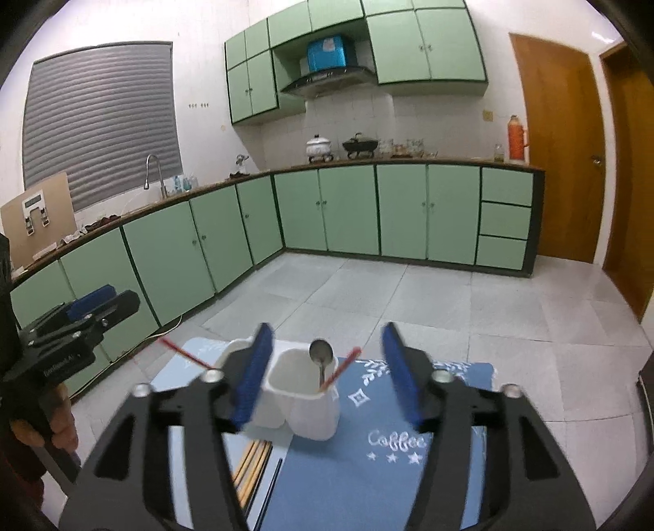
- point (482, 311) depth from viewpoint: 1.20m
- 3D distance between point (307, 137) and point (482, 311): 2.20m
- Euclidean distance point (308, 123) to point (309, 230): 1.14m
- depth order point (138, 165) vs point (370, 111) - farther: Point (370, 111)
